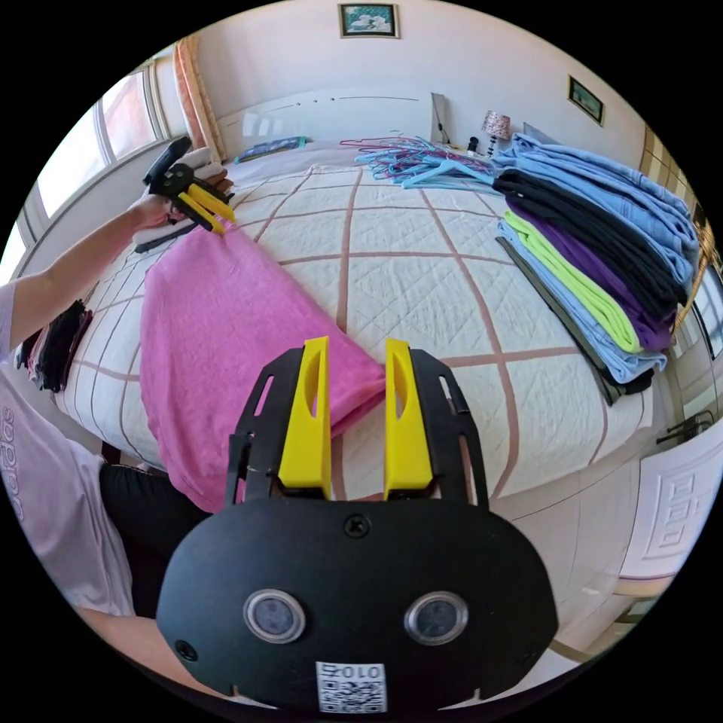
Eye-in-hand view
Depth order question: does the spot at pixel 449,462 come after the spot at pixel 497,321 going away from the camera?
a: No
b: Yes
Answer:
a
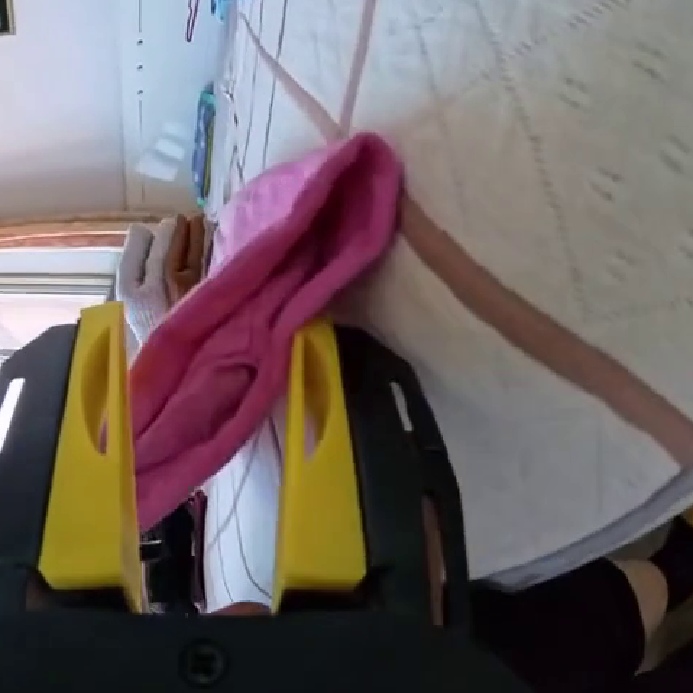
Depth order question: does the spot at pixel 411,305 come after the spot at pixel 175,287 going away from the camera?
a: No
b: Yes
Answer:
a
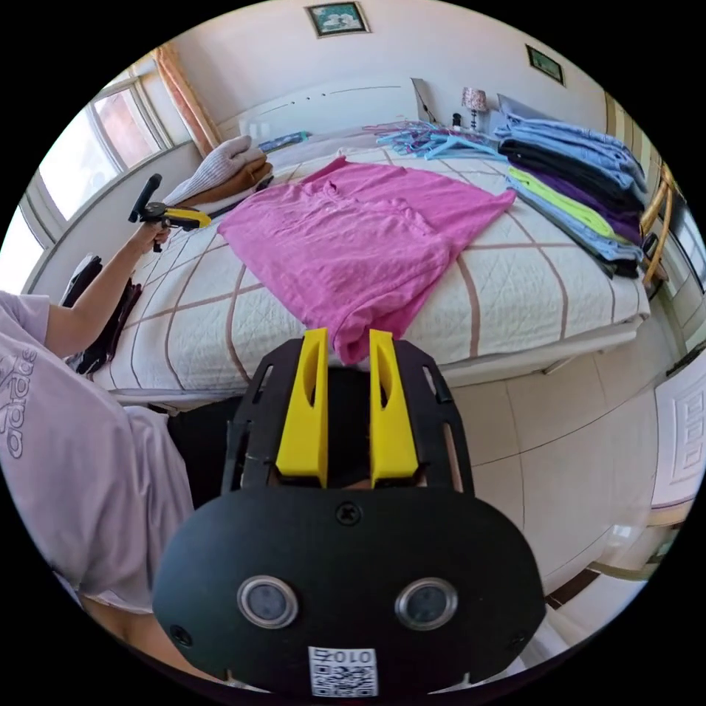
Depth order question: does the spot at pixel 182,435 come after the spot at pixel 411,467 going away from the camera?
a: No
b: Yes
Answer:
b
